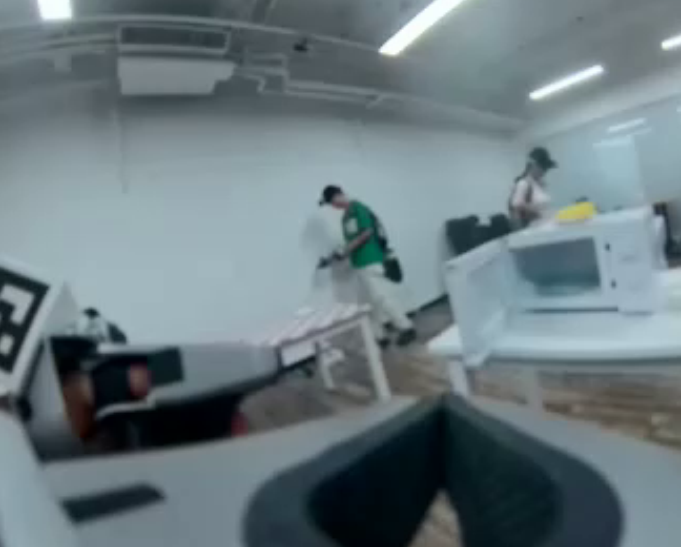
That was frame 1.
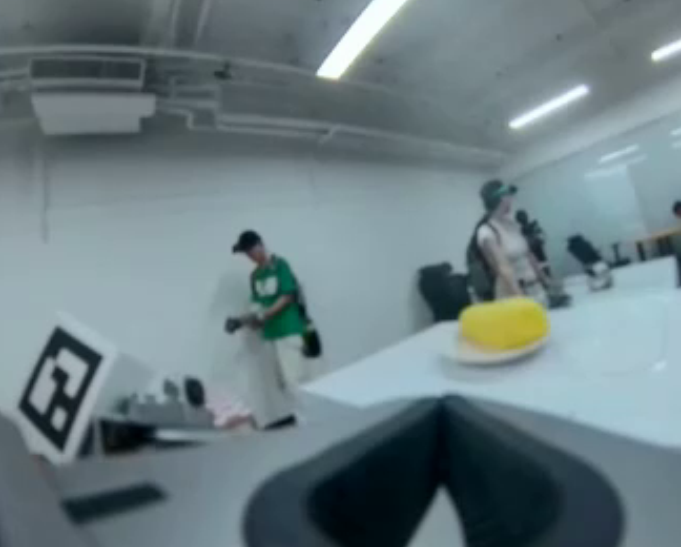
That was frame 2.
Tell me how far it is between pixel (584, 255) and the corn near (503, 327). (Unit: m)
4.81
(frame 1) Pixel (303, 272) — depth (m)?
3.56
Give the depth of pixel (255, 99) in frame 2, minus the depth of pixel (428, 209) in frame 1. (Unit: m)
-1.12
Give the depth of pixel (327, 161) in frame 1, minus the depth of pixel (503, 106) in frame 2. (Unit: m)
-0.96
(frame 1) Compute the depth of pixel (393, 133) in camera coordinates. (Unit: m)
4.19
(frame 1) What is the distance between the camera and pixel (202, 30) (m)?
2.16
